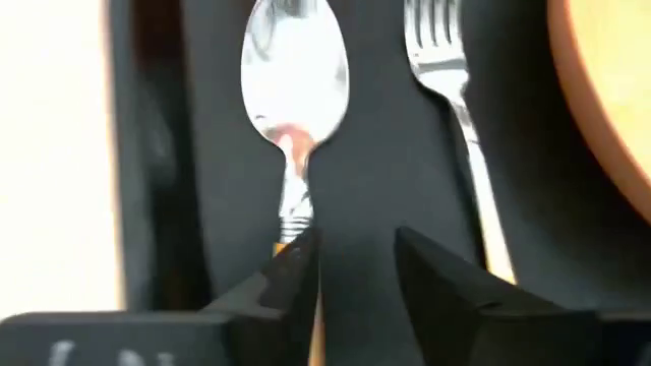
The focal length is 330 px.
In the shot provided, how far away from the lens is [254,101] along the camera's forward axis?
0.13m

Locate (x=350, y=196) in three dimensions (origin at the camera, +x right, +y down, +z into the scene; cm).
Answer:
(0.9, 0.4, 12.9)

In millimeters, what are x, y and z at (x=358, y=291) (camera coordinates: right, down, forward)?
(11, 39, 123)

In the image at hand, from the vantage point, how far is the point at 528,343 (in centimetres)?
4.4

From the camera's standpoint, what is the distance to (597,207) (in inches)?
5.54

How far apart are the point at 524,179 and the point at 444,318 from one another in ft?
0.32

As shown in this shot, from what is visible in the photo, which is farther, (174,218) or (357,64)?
(357,64)

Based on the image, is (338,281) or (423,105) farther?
(423,105)

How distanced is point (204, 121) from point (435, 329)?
10.8 centimetres

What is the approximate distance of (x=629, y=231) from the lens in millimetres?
140

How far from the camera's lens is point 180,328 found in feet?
0.12

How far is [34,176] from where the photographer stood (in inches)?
4.79

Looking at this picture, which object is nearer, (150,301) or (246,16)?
(150,301)

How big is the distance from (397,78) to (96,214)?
0.13 m

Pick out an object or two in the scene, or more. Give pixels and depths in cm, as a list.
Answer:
- spoon (295, 82): 13.3 cm

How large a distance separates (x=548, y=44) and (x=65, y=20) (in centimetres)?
21.4

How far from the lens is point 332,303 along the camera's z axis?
12.0 centimetres

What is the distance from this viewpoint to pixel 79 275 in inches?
4.58
